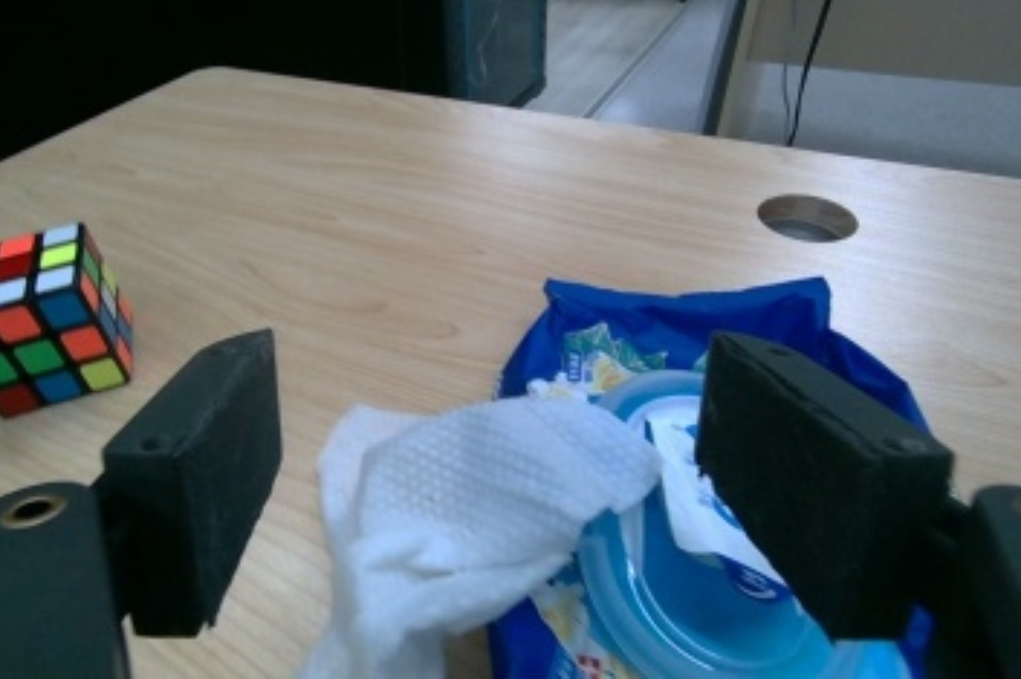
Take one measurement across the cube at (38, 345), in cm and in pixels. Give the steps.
Real size ~ 7.4 cm
Edges: (8, 241), (55, 402)
Apparent size = sqrt((55 - 8)**2 + (402 - 241)**2) = 168 px
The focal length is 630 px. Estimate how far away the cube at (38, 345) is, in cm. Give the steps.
Distance = focal length * real size / apparent size = 630 * 7.4 / 168 = 27.8 cm
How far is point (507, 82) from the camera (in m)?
1.79
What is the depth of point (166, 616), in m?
0.07
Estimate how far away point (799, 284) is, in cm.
24.0
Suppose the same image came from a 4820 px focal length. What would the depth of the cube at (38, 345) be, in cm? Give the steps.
Distance = focal length * real size / apparent size = 4820 * 7.4 / 168 = 212.3 cm
